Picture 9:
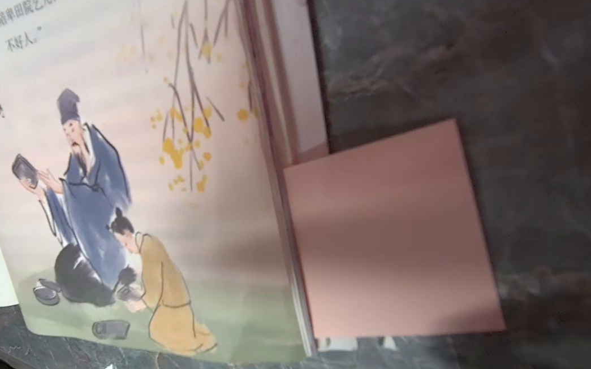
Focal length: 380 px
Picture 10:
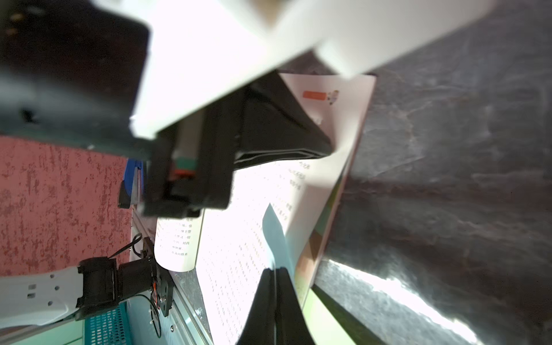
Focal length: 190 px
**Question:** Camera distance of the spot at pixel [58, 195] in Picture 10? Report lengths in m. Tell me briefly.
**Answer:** I'd say 0.537 m.

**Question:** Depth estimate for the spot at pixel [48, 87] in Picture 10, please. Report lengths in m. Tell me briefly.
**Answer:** 0.062 m.

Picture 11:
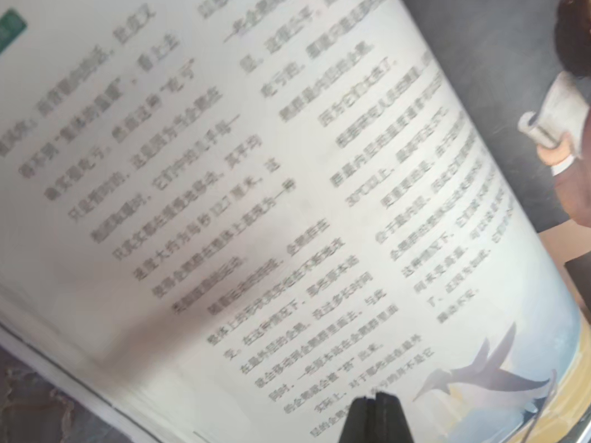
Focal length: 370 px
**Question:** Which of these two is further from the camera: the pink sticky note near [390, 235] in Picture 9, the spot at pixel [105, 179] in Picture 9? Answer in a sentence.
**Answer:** The farther one is the spot at pixel [105, 179] in Picture 9.

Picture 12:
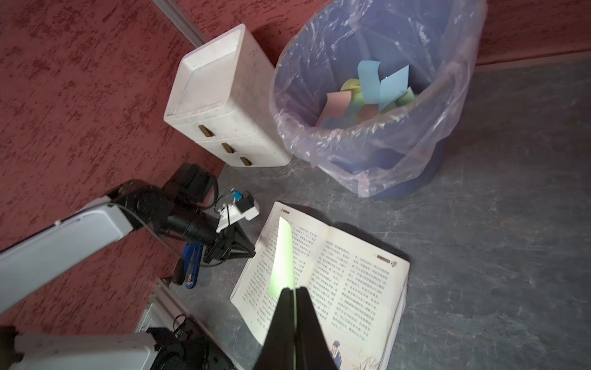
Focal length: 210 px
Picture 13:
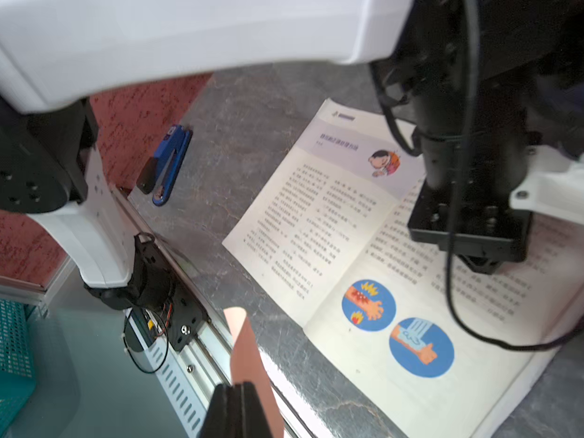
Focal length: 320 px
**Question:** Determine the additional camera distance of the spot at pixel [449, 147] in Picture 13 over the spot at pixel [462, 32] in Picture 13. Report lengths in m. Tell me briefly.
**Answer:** I'd say 0.063 m.

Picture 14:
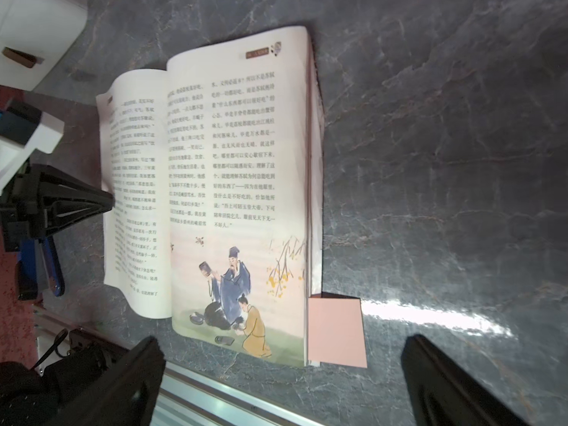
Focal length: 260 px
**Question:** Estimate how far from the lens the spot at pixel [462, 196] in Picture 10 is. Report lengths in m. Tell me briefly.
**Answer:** Around 0.095 m.

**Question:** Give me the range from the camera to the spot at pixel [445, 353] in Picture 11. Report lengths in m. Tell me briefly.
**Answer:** It's about 0.146 m away.

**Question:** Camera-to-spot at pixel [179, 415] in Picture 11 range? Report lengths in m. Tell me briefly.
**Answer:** It's roughly 0.166 m from the lens.

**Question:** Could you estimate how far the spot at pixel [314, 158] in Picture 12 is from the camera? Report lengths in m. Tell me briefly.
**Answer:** It's roughly 0.252 m from the lens.

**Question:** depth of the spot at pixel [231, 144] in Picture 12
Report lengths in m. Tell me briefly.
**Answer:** About 0.584 m from the camera.

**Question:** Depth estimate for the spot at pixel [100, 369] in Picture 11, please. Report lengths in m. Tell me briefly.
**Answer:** Depth: 0.158 m.

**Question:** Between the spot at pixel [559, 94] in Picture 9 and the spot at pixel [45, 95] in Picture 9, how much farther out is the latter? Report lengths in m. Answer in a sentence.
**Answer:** The spot at pixel [45, 95] in Picture 9 sits 0.044 m further back.

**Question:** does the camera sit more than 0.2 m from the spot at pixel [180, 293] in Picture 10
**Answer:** yep

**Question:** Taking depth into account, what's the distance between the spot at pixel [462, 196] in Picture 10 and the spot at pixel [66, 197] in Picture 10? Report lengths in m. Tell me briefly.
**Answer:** It's about 0.818 m.

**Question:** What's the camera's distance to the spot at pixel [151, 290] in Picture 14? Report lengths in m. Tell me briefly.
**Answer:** It's about 0.310 m away.

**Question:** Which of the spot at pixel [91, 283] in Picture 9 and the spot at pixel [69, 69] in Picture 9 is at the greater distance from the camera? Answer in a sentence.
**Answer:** The spot at pixel [91, 283] in Picture 9 is the more distant one.

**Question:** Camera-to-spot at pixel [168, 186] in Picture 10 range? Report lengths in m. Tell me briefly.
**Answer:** The depth is 0.068 m.

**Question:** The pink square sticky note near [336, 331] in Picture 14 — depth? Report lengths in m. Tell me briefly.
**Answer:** I'd estimate 0.216 m.

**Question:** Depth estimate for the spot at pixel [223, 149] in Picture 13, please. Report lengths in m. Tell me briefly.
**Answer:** Around 0.568 m.

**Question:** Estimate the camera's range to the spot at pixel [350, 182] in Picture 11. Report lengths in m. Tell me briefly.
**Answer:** Looks like 0.124 m.

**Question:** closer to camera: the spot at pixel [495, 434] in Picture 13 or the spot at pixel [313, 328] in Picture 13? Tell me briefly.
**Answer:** The spot at pixel [495, 434] in Picture 13, I think.

